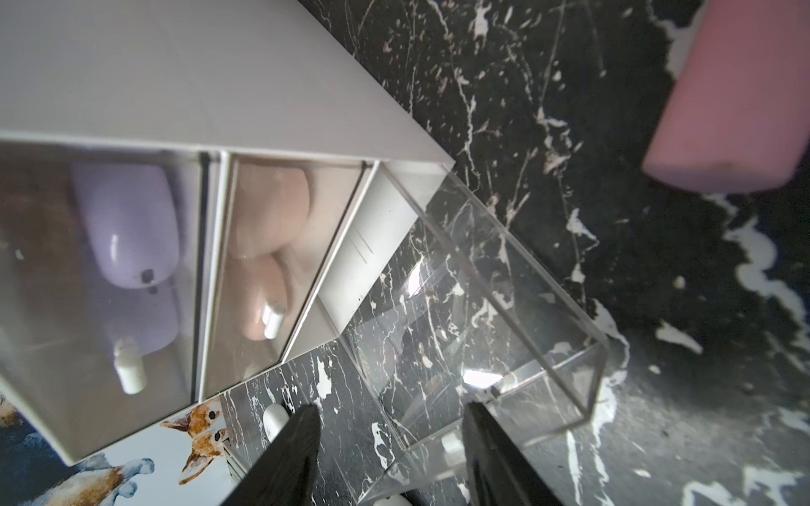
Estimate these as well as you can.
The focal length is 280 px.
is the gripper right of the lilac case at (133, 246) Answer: Yes.
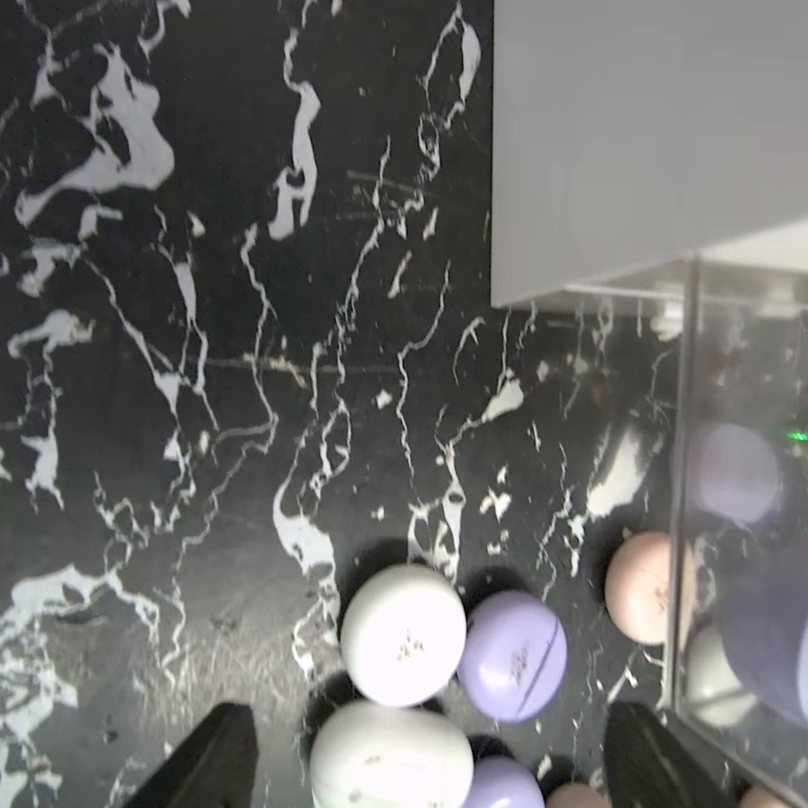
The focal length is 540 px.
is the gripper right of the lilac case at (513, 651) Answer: No.
